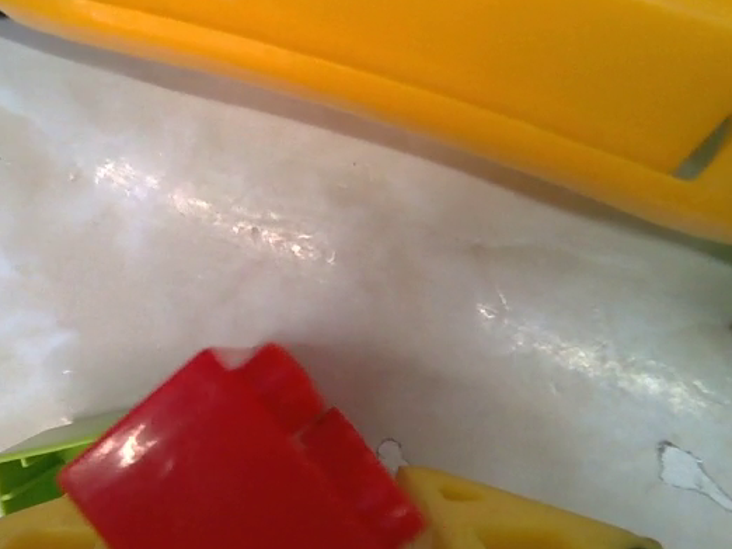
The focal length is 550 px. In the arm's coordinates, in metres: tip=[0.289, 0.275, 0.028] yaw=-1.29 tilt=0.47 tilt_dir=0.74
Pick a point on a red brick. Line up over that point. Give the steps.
Red brick: at (244, 504)
Where the gripper would land: (289, 494)
Offset right in the picture ≈ 0.003 m
Offset up in the picture ≈ 0.013 m
Picture right, in the arm's axes = (cos(yaw), sin(yaw)) = (cos(-1.29), sin(-1.29)) = (0.277, -0.961)
Picture up, in the arm's axes = (-sin(yaw), cos(yaw)) = (0.961, 0.277)
Move = offset right × picture right + offset up × picture up = 0.003 × (0.277, -0.961) + 0.013 × (0.961, 0.277) = (0.013, 0.001) m
Target = tip + move = (0.289, 0.275) + (0.013, 0.001) = (0.302, 0.276) m
Distance to move = √(0.013² + 0.001²) = 0.013 m
Lined up already (within 0.02 m)? 0.013 < 0.02, so yes
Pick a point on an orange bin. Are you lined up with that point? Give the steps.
Orange bin: at (398, 27)
Where the gripper would land: (289, 494)
Offset right in the picture ≈ 0.017 m
Offset up in the picture ≈ 0.068 m
Picture right, in the arm's axes = (cos(yaw), sin(yaw)) = (cos(-1.29), sin(-1.29)) = (0.277, -0.961)
Picture up, in the arm's axes = (-sin(yaw), cos(yaw)) = (0.961, 0.277)
Move = offset right × picture right + offset up × picture up = 0.017 × (0.277, -0.961) + 0.068 × (0.961, 0.277) = (0.070, 0.002) m
Target = tip + move = (0.289, 0.275) + (0.070, 0.002) = (0.359, 0.277) m
Distance to move = √(0.070² + 0.002²) = 0.070 m
Lined up (within 0.02 m)? 0.070 ≥ 0.02, so no
